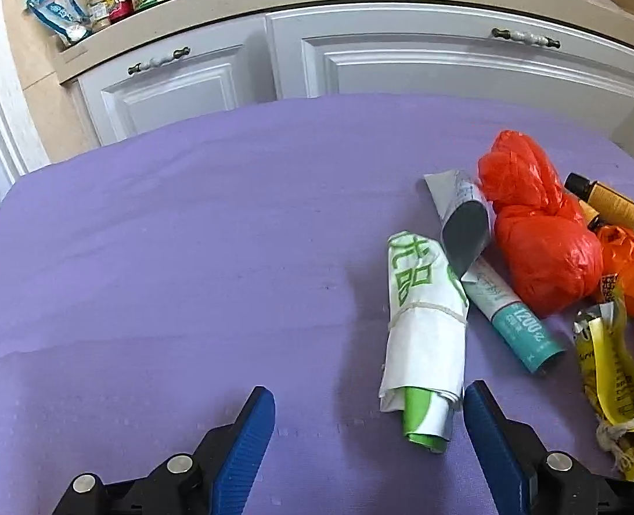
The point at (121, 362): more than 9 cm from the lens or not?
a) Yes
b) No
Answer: a
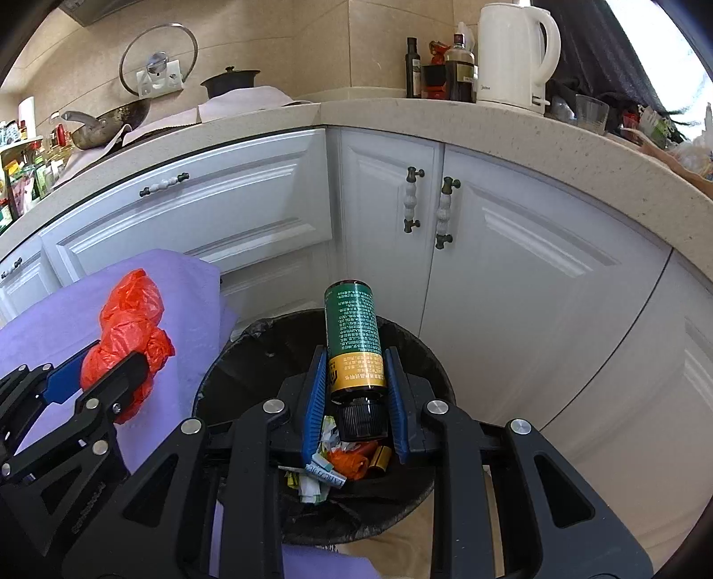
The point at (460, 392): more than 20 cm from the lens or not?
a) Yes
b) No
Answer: a
